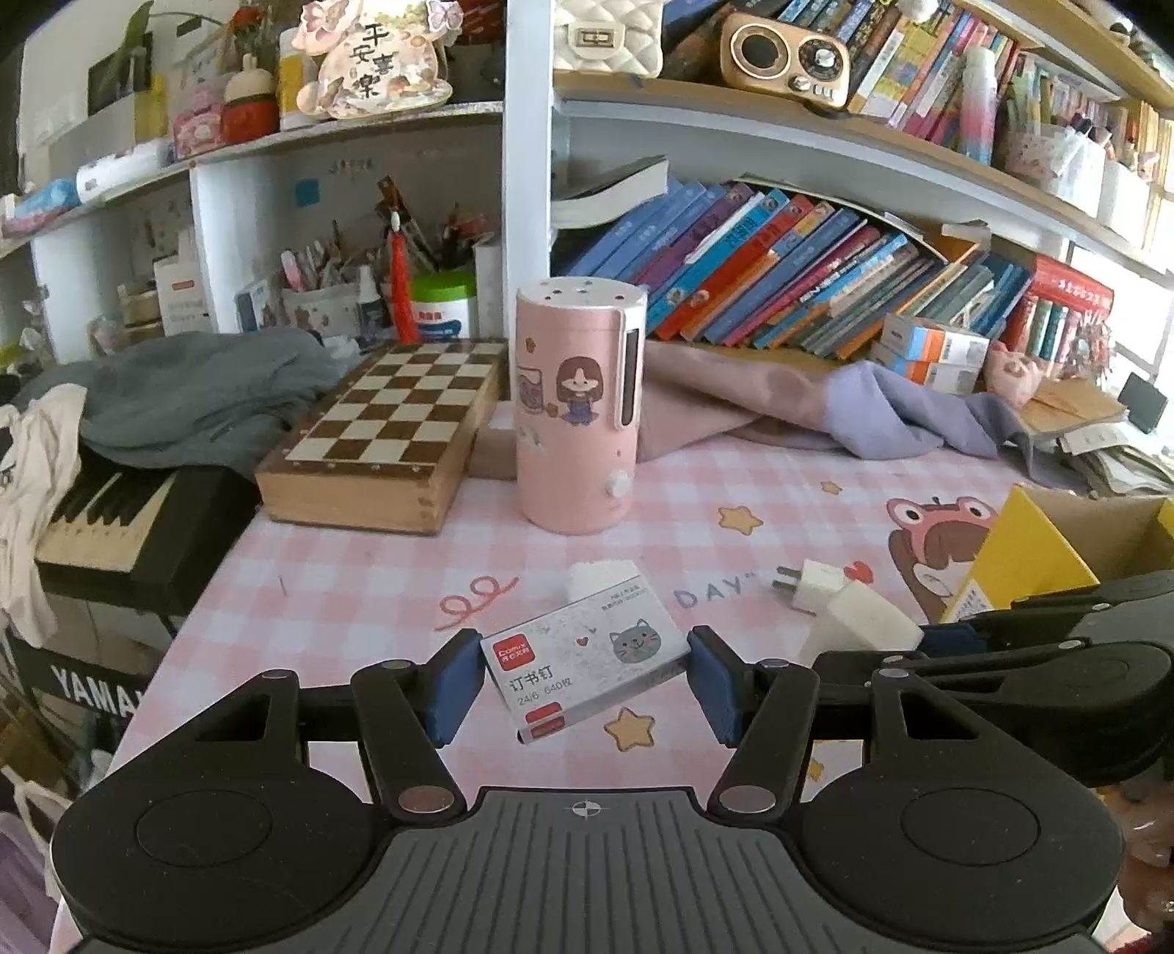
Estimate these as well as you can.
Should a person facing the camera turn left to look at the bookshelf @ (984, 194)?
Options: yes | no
yes
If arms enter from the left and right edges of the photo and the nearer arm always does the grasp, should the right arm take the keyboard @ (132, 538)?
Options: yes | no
no
